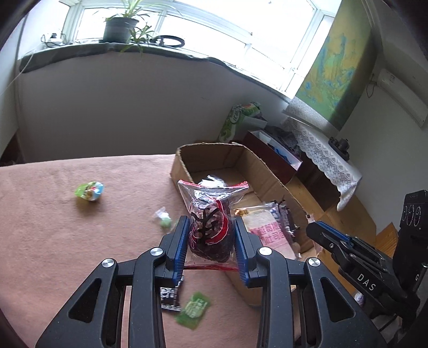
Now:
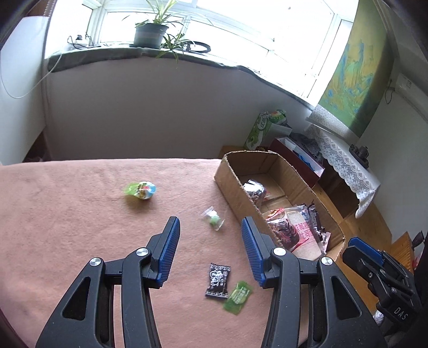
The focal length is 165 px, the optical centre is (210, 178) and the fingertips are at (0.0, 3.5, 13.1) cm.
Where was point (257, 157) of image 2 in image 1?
[219, 150]
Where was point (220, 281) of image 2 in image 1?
[170, 292]
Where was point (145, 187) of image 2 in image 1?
[93, 187]
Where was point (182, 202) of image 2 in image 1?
[132, 203]
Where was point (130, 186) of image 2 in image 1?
[80, 187]
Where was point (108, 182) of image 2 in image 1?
[61, 183]
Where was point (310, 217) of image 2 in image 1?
[281, 216]
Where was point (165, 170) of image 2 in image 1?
[117, 168]
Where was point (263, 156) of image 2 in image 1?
[226, 148]
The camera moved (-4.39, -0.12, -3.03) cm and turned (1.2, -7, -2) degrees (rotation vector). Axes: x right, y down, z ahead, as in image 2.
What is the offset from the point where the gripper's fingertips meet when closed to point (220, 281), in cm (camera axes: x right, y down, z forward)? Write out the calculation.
Same point in image 1: (170, 292)
Lens distortion: too large to triangulate
Depth ≈ 18.1 cm
Right of the camera ≈ 1.2 cm
Down from the camera ≈ 13.2 cm
From the fingertips = (right, down, depth) − fingertips = (1.2, 13.2, 18.1) − (0.0, 3.5, 13.1) = (1.2, 9.7, 5.0) cm
Between the fingers? no
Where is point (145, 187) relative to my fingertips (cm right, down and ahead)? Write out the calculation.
Same point in image 1: (93, 187)
Lens distortion: too large to triangulate
Depth ≈ 24.1 cm
Right of the camera ≈ -10.0 cm
Down from the camera ≈ 1.4 cm
From the fingertips = (right, down, depth) − fingertips = (-10.0, 1.4, 24.1) − (0.0, 3.5, 13.1) = (-10.0, -2.1, 11.0) cm
Between the fingers? no
